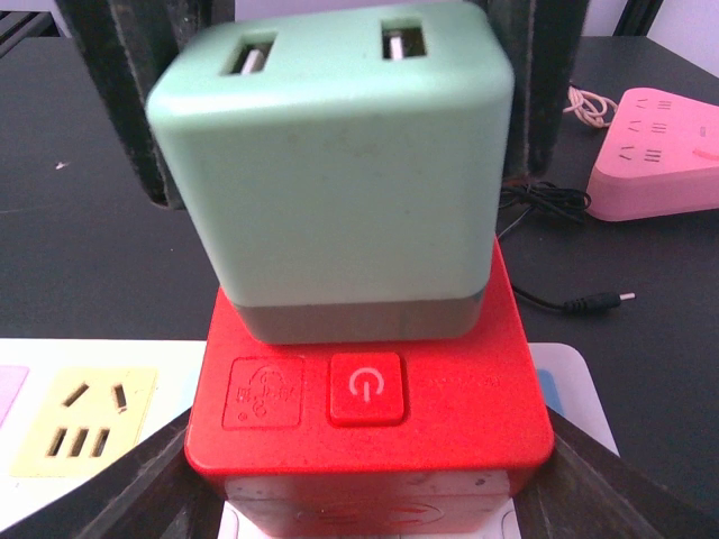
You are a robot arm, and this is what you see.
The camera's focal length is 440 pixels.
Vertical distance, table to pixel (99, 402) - 28 mm
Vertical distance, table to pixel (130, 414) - 28 mm
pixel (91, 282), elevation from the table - 0 mm
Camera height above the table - 164 mm
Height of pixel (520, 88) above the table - 143 mm
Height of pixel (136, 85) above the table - 141 mm
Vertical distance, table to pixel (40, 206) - 0 mm
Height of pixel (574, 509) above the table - 91 mm
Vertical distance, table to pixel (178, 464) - 90 mm
